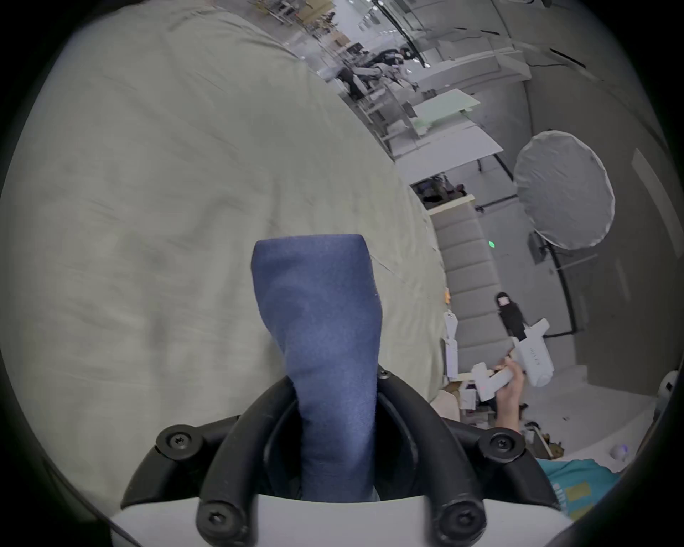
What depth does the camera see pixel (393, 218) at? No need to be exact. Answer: 0.61 m
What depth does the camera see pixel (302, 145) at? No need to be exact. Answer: 0.32 m
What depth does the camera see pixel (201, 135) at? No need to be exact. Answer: 0.16 m
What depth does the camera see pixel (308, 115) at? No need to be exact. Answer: 0.37 m
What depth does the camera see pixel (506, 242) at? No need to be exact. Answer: 5.53 m
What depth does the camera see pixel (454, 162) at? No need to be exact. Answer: 2.38 m
